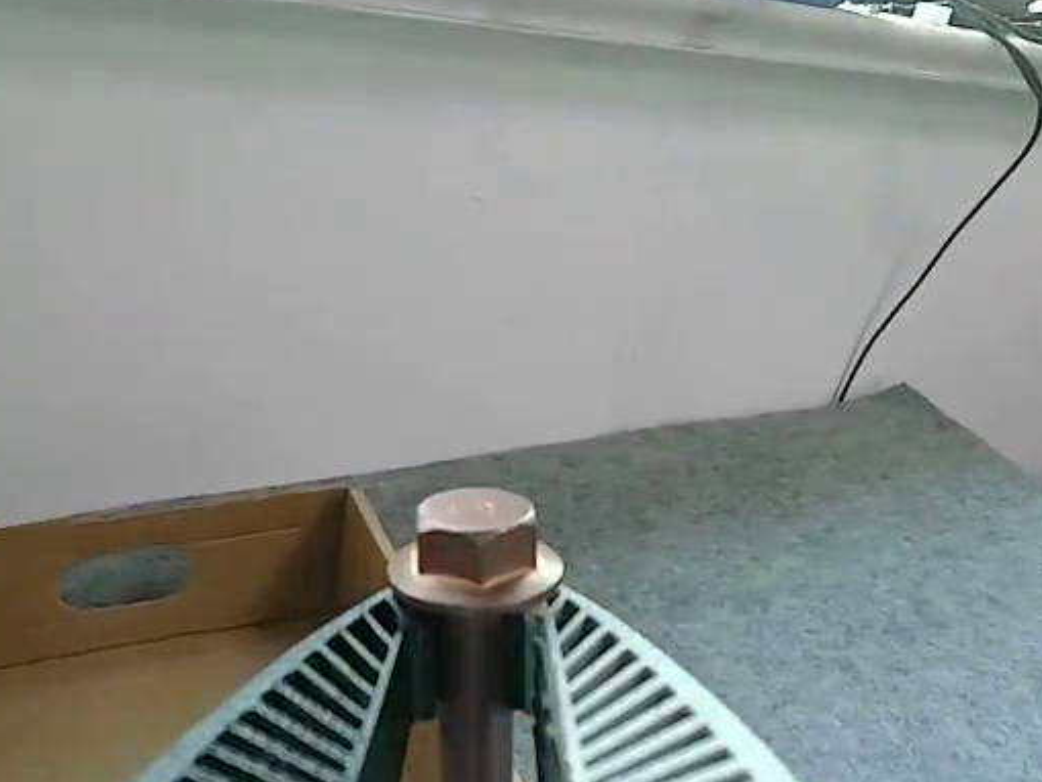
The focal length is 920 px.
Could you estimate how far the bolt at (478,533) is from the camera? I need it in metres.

0.108 metres

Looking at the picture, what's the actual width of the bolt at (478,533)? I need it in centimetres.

1.4 centimetres

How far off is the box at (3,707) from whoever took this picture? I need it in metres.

0.345 metres

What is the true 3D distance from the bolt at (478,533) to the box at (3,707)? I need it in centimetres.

31.0 centimetres

